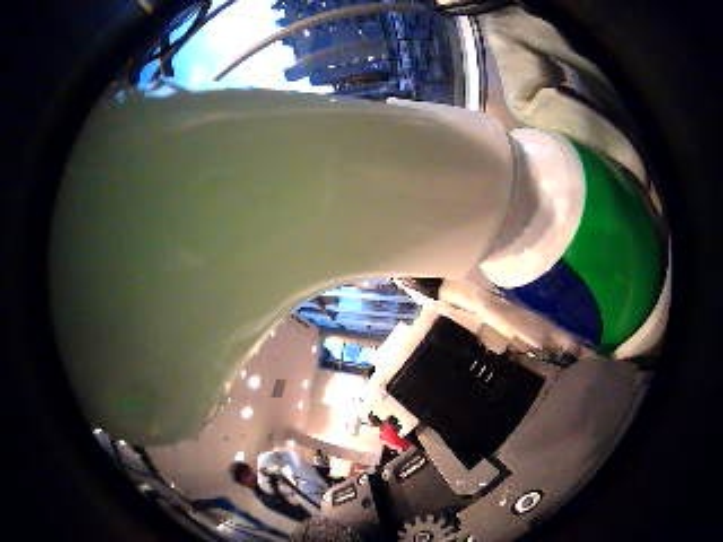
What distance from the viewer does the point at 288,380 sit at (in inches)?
177.75

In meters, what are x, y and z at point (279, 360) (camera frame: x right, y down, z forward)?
(-2.381, 2.731, 4.369)

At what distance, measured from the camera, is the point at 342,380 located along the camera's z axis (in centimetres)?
554.6

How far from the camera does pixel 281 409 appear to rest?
12.846ft

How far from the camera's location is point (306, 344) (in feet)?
18.59

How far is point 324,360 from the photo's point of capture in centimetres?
620.8

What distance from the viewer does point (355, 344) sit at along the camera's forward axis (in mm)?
5978

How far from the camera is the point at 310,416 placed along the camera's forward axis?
4688 millimetres

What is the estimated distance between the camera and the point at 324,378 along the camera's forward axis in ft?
18.73

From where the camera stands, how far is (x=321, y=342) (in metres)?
6.40
